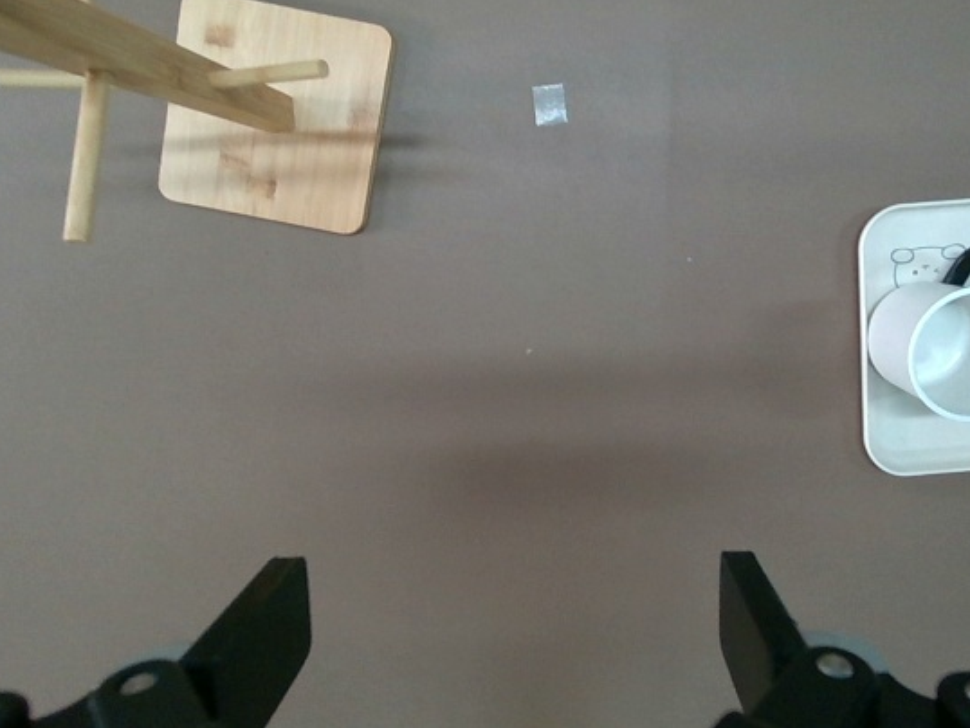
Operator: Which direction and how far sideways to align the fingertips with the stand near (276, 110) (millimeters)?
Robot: That's 197 millimeters to the left.
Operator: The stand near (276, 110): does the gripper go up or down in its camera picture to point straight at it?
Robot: Up in the wrist-cam view.
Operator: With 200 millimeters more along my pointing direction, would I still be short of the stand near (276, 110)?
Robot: yes
